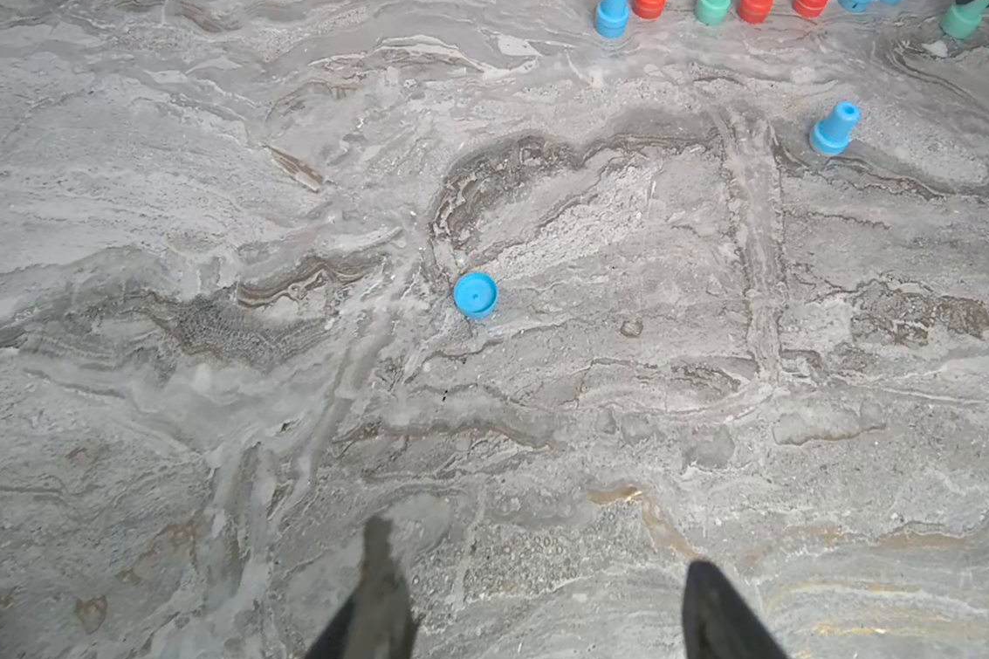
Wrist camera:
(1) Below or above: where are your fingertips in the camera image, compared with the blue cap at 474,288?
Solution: Below
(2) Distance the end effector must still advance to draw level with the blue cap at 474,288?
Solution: Around 9.8 inches
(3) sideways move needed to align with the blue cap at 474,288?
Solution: 1.7 inches left
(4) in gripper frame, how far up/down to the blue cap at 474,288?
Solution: 3.3 inches down
